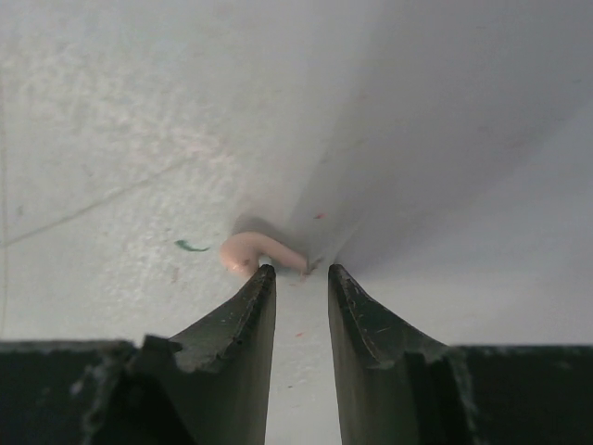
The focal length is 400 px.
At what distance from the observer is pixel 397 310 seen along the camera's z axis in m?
0.16

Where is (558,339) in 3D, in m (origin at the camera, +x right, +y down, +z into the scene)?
(0.107, 0.048, 0.159)

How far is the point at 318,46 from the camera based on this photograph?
0.10 meters

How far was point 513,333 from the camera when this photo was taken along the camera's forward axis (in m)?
0.16

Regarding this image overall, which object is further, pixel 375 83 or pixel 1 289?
pixel 1 289

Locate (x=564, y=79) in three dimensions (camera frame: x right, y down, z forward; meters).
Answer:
(0.068, -0.036, 0.100)

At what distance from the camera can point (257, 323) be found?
0.10 m

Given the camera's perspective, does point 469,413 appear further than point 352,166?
No

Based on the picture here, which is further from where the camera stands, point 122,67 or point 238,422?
point 122,67

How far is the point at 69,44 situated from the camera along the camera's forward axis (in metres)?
0.11

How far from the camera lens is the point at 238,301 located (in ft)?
0.34

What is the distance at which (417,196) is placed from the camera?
0.13 meters

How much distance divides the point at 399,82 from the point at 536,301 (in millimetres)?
101

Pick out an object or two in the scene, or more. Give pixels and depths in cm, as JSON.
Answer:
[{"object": "beige earbud", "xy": [253, 248], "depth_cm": 14.7}]

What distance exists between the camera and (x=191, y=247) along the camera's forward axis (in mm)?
151

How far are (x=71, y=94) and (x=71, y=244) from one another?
2.55 inches

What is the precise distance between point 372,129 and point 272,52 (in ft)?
0.11

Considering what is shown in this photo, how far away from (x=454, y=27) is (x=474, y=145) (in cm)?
3.3
